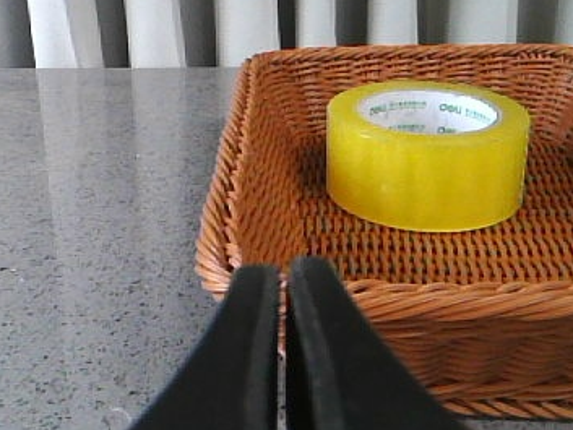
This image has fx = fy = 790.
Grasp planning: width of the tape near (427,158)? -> approx. 106 mm
